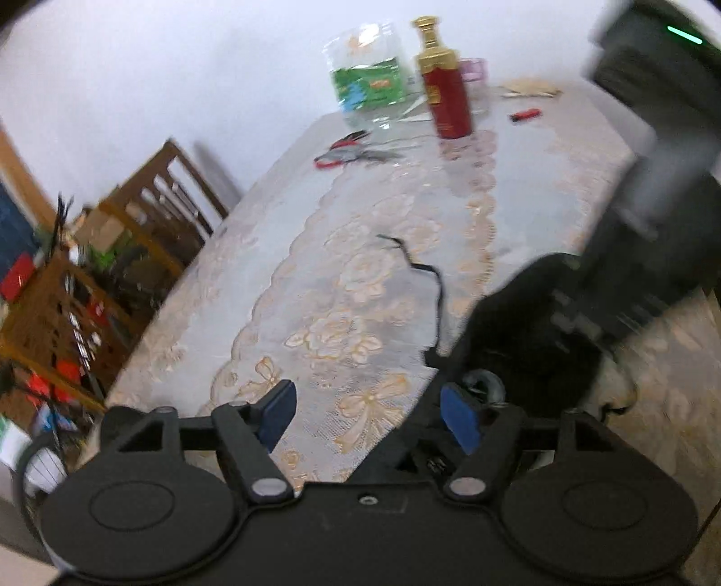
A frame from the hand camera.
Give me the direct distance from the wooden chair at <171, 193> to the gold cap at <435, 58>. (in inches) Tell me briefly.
I'd say 40.5 inches.
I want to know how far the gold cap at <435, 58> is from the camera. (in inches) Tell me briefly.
Roughly 17.6 inches from the viewpoint.
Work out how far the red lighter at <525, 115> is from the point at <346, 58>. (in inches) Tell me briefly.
approx 21.2 inches
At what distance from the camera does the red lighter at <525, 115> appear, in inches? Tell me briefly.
Somewhere near 21.6 inches.
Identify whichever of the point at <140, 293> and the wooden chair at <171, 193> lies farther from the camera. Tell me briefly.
The point at <140, 293> sits farther back.
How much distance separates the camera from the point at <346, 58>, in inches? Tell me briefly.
Close to 29.9 inches.
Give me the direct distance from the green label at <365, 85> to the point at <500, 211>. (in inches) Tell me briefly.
Roughly 25.7 inches.
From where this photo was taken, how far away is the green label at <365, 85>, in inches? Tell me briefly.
The camera is 30.8 inches from the green label at <365, 85>.
